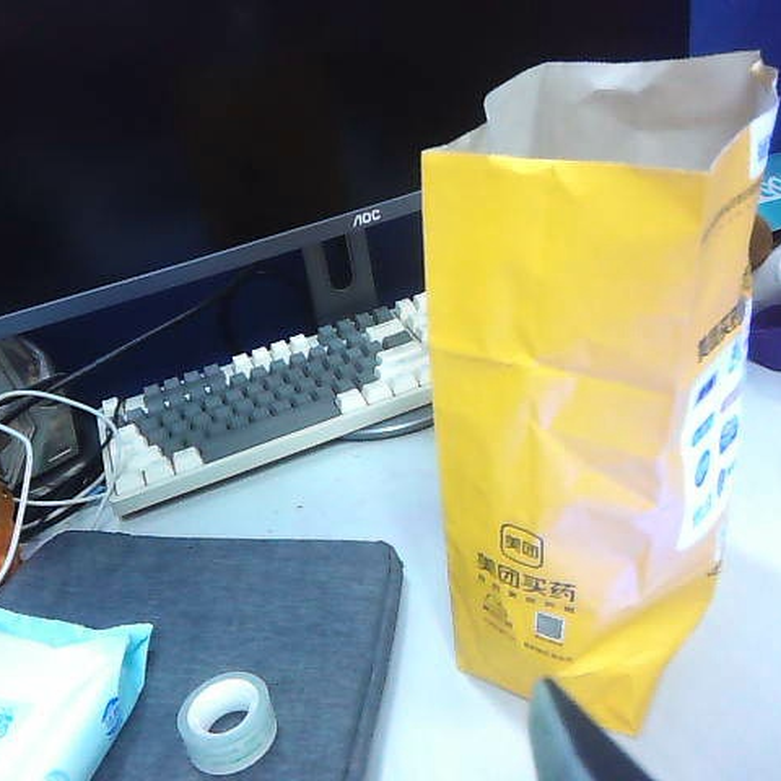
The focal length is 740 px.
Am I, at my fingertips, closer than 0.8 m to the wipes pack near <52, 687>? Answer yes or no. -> yes
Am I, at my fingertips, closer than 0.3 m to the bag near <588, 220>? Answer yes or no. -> yes
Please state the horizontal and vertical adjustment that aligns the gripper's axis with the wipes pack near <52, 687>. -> 0.127 m to the left, then 0.235 m down
